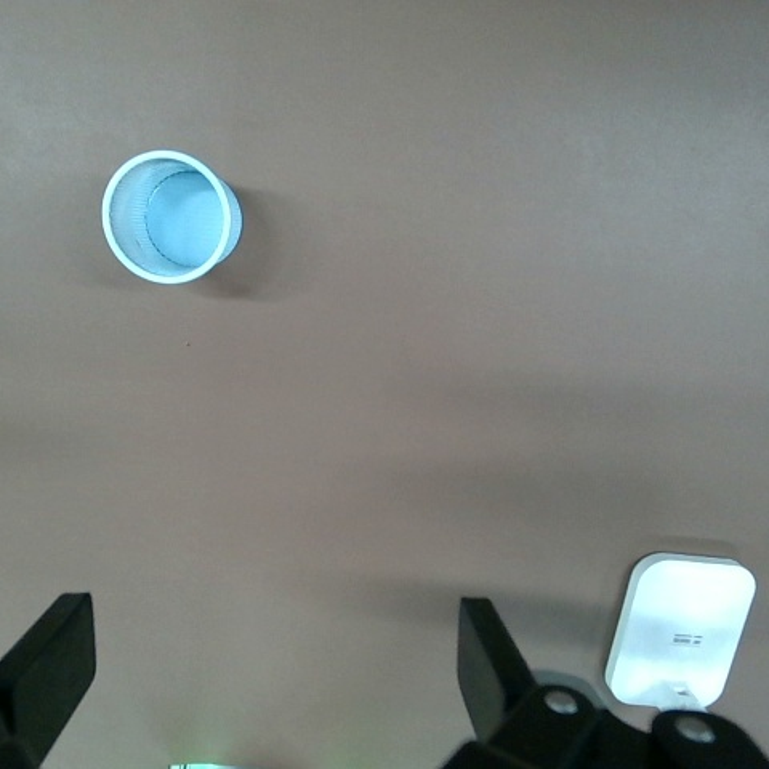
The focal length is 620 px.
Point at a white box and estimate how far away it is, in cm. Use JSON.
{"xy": [683, 632], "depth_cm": 61.4}
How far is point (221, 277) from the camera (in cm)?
53.7
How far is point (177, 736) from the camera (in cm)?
65.4
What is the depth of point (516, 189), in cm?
52.2
